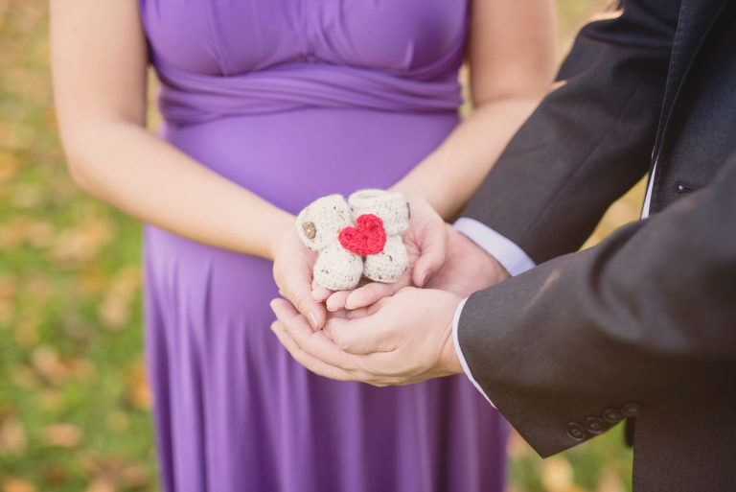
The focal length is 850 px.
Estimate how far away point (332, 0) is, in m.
0.98
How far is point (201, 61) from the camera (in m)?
0.98
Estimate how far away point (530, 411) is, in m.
0.83
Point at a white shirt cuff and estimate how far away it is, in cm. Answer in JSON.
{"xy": [461, 352], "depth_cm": 83.8}
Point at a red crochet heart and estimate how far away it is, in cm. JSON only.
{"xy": [364, 236], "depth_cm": 85.4}
